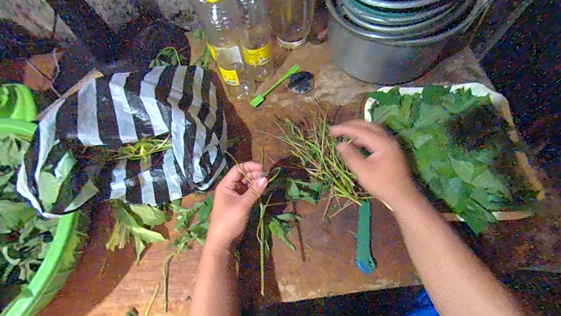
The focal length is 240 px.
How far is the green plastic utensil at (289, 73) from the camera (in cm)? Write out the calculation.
Endpoints: (251, 105), (299, 66)
True size ≈ 16.6 cm
Apparent size = √((299 - 251)² + (105 - 66)²) = 62 px
Depth = focal length · true size / apparent size = 240 · 16.6 / 62 = 64.3 cm
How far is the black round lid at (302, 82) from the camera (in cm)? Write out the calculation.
Endpoints: (288, 82), (313, 82)
True size ≈ 7.0 cm
Apparent size = 313 - 288 = 25 px
Depth = focal length · true size / apparent size = 240 · 7.0 / 25 = 67.2 cm
